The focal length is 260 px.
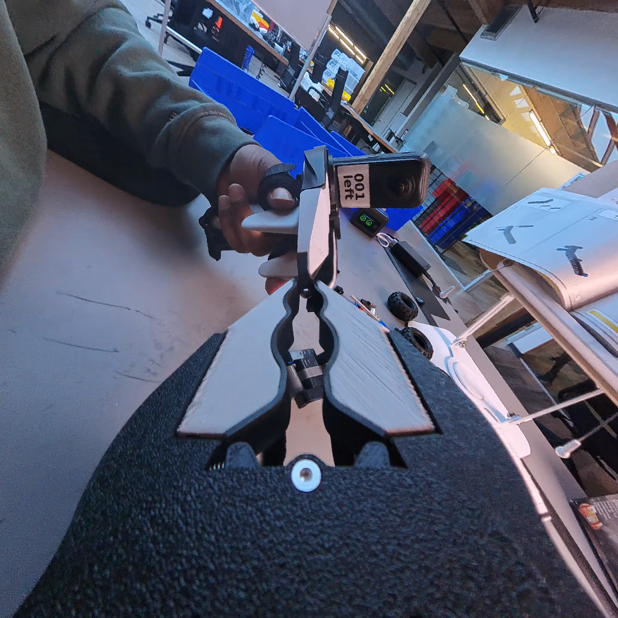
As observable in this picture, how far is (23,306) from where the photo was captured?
0.525ft

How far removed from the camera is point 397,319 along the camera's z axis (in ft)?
1.439

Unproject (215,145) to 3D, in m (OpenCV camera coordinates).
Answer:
(-0.085, -0.149, 0.235)

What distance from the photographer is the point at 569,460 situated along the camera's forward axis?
176.5 cm

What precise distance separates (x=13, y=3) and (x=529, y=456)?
0.749 m

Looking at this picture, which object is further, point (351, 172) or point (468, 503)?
point (351, 172)

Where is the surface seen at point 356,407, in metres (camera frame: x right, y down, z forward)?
(0.013, 0.026, 0.069)

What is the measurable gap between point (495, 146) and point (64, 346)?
5517 millimetres

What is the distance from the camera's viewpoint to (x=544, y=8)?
3701 mm

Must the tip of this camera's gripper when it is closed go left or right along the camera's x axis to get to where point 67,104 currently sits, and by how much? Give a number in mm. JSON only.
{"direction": "left", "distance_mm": 241}

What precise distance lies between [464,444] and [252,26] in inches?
133.90

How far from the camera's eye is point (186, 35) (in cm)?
220.0

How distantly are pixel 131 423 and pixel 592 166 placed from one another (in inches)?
209.69

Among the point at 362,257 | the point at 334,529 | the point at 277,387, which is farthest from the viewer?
the point at 362,257

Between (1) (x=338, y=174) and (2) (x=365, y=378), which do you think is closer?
(2) (x=365, y=378)

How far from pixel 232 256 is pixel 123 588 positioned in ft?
0.949

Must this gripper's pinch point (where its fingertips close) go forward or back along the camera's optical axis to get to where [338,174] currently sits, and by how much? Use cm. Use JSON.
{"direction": "forward", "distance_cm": 9.3}

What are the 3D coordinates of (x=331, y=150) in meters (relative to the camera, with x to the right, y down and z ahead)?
(0.048, -0.338, 0.551)

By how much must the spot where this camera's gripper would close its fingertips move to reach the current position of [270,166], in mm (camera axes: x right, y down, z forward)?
(-30, -97, 51)

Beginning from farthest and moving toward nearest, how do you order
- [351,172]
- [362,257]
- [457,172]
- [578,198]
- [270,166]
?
1. [457,172]
2. [362,257]
3. [578,198]
4. [351,172]
5. [270,166]

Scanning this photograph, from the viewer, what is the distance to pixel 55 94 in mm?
250

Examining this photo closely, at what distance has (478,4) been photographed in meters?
4.055

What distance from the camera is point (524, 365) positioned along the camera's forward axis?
3161 millimetres

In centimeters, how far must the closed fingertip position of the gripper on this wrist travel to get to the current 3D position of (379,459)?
10.8

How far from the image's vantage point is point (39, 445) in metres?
0.128

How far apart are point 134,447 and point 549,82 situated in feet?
18.785

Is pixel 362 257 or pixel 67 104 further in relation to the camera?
pixel 362 257
